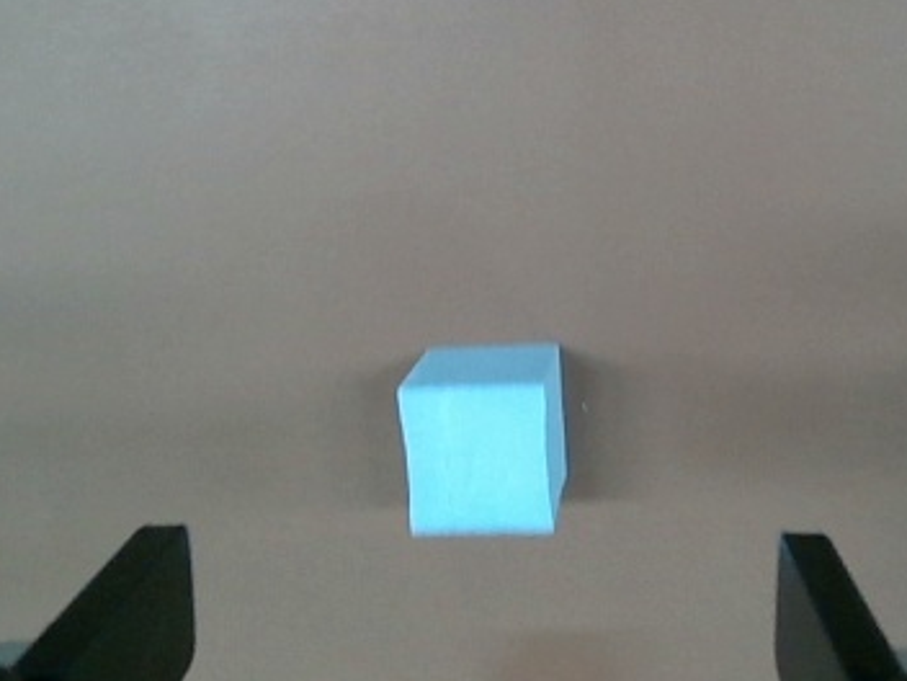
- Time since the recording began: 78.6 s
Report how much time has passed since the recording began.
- 78.6 s
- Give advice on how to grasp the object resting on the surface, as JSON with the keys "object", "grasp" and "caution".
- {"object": "light blue block", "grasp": "centre the open fingers around it and close them on its left and right sides", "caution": "close gently so that it does not shift or get squashed"}
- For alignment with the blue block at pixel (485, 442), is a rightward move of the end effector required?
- no
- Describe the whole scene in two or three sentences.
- A light blue block sits on a plain brownish-grey surface, with soft shadows on either side of it. Two dark gripper fingers reach in from the lower left and lower right corners. Nothing else stands out on the surface.
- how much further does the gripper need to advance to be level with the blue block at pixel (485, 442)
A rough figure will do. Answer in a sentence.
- Counting only the direction the gripper points, the blue block at pixel (485, 442) is ahead of the jaw tips by 9 inches.
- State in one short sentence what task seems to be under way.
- The gripper seems to be lining up to pick up a block.
